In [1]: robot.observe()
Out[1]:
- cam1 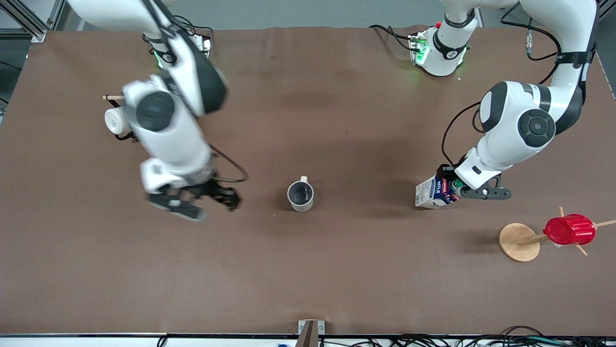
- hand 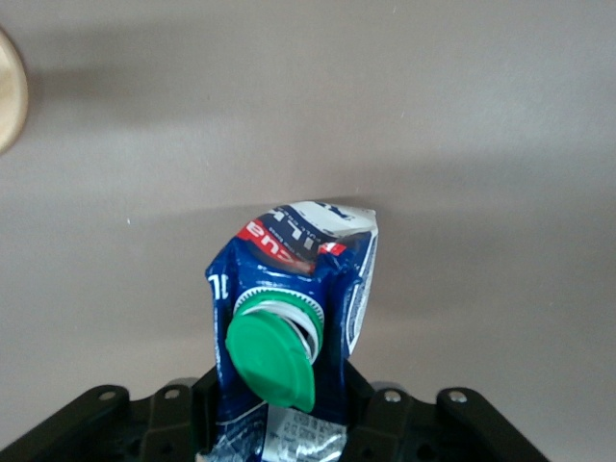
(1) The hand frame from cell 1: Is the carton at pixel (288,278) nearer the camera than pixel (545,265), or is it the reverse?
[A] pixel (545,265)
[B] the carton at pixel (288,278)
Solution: [B] the carton at pixel (288,278)
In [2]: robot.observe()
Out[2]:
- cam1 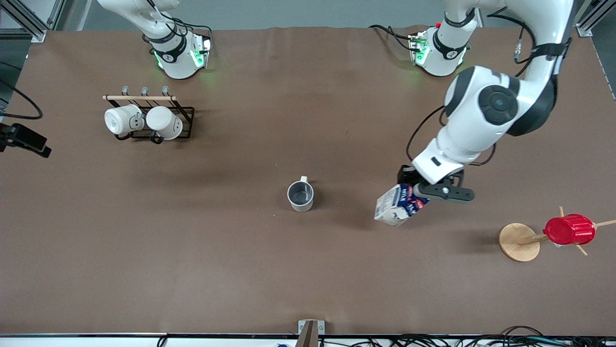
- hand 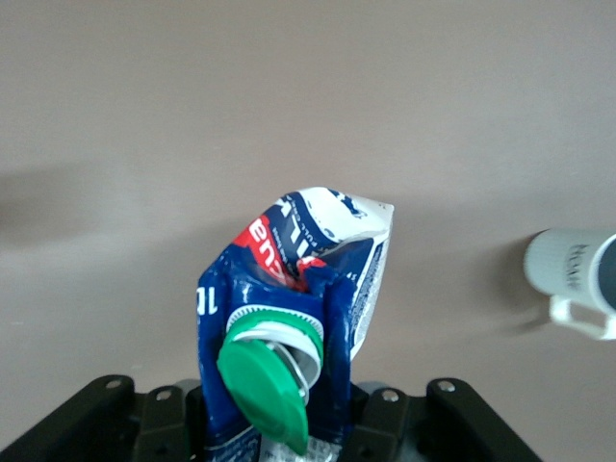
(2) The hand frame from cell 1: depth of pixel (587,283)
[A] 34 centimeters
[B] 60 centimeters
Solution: [A] 34 centimeters
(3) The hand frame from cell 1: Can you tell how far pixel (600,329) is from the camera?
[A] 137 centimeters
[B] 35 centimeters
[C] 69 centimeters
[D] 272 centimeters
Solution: [B] 35 centimeters
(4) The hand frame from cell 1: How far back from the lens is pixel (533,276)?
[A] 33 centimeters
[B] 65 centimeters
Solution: [A] 33 centimeters
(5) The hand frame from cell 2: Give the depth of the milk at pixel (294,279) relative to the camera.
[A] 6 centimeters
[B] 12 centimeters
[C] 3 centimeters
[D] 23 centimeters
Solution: [B] 12 centimeters
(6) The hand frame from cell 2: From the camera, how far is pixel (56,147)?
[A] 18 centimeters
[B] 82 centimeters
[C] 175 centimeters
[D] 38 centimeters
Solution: [D] 38 centimeters
